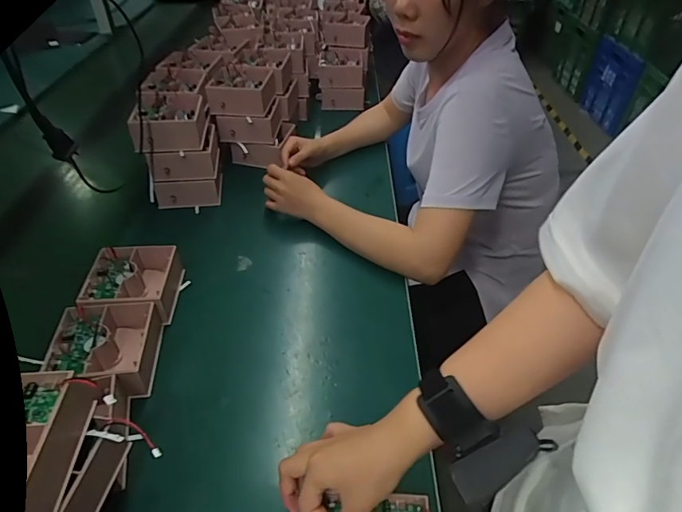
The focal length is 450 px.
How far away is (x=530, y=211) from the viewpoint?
28.79 inches

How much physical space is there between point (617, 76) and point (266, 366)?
2437 millimetres

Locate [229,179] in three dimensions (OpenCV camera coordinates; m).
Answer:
(-0.207, -0.143, 0.833)

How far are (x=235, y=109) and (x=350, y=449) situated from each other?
2.073ft

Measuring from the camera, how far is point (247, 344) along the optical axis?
1.820 feet

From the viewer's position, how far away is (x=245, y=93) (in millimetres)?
769

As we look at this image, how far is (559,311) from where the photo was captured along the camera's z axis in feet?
1.030

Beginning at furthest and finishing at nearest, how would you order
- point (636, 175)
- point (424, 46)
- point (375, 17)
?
point (375, 17), point (424, 46), point (636, 175)

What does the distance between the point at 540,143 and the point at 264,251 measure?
1.450 feet

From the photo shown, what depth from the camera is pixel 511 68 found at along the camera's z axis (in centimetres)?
61.1

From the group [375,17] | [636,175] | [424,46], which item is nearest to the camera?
[636,175]

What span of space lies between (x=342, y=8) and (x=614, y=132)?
1.744 meters

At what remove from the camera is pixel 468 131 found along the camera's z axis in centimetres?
58.8

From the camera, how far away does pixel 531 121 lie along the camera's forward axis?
64.2cm

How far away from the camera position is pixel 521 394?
1.077 ft

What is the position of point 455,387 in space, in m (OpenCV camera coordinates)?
(0.085, 0.097, 0.332)

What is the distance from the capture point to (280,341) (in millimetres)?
559

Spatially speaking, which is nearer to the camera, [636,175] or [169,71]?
[636,175]

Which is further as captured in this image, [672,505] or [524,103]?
[524,103]

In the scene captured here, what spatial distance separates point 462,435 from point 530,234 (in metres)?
0.508

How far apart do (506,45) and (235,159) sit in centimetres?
49.6

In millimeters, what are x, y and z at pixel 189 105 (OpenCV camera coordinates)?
(-244, -241, 720)

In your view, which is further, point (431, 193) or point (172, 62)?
point (172, 62)
